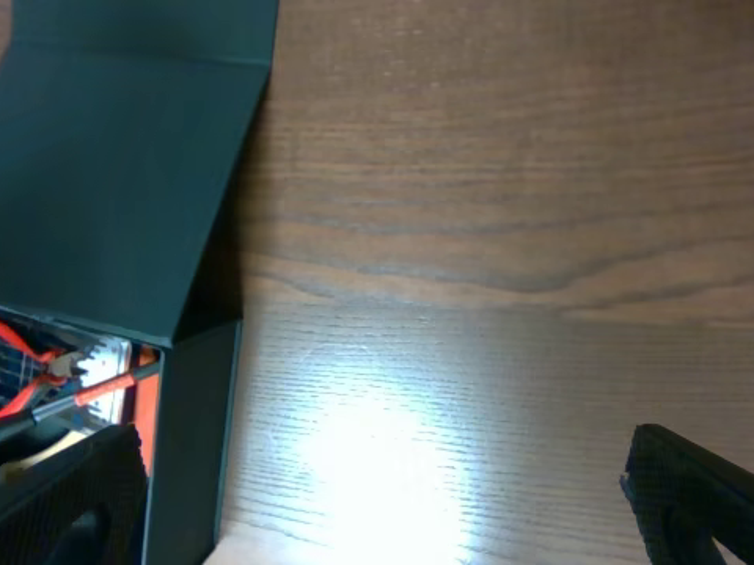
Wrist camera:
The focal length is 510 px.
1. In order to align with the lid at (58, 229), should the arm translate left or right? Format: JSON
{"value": "left"}
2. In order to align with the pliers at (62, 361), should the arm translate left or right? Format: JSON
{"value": "left"}
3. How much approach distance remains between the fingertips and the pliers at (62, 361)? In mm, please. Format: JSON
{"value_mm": 217}
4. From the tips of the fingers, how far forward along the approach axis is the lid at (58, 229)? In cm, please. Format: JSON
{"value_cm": 20.3}
